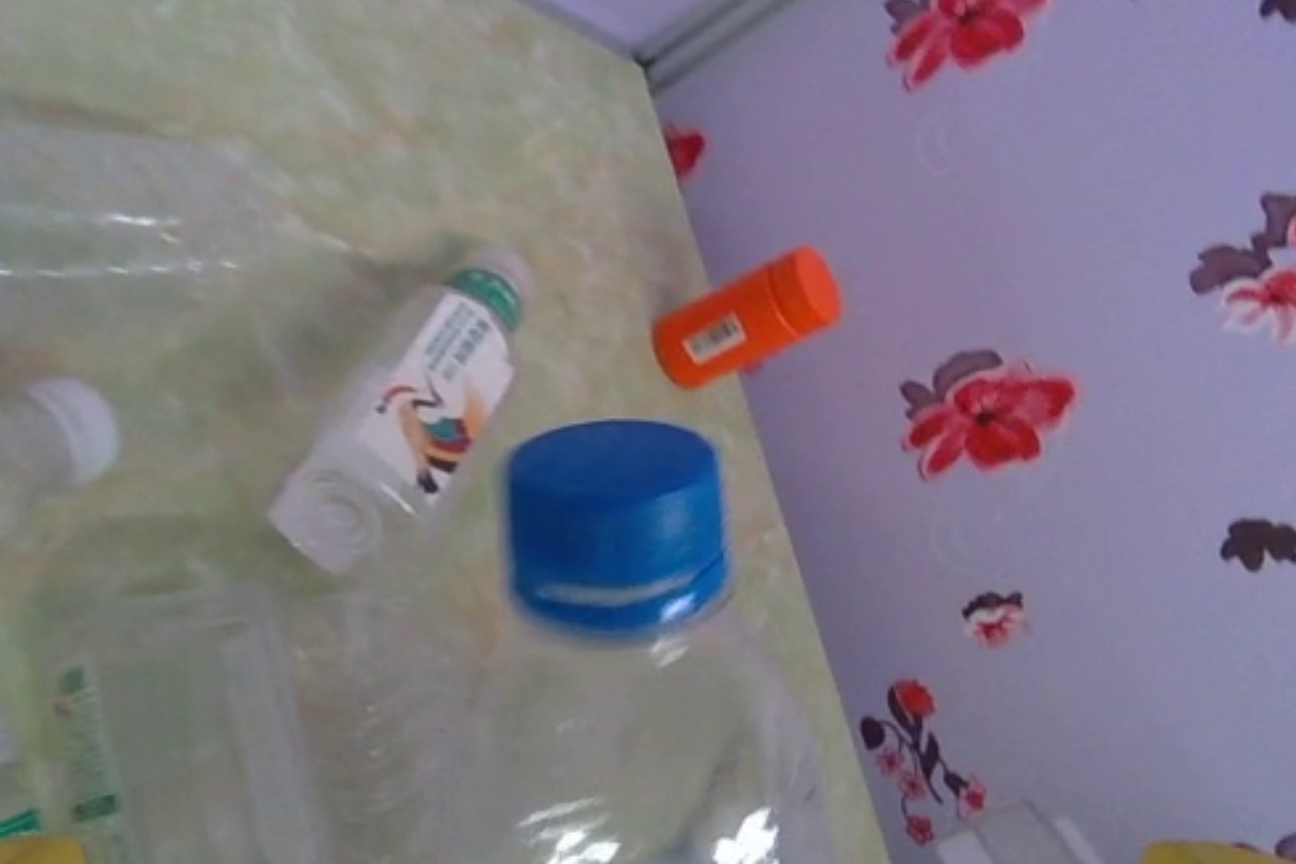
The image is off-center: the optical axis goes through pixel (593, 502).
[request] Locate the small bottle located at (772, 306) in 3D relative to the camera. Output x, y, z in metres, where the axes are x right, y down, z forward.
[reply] (0.105, -0.116, 0.613)
